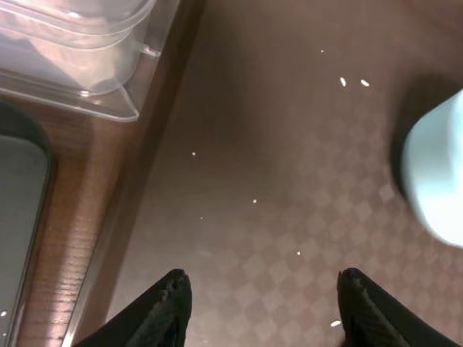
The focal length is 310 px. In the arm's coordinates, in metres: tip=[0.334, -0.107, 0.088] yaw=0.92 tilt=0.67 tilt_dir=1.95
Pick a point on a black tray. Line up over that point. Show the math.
Black tray: at (1, 149)
Where the gripper would land: (198, 247)
Offset right in the picture ≈ -0.098 m
Offset up in the picture ≈ 0.051 m
Picture right, in the arm's axes = (cos(yaw), sin(yaw)) = (cos(0.92), sin(0.92)) = (0.606, 0.796)
Picture up, in the arm's axes = (-sin(yaw), cos(yaw)) = (-0.796, 0.606)
Move = offset right × picture right + offset up × picture up = -0.098 × (0.606, 0.796) + 0.051 × (-0.796, 0.606) = (-0.100, -0.047) m
New position = tip + move = (0.334, -0.107) + (-0.100, -0.047) = (0.234, -0.154) m
Distance to move = √((-0.100)² + (-0.047)²) = 0.110 m
Already lined up (within 0.02 m)? 0.110 ≥ 0.02, so no
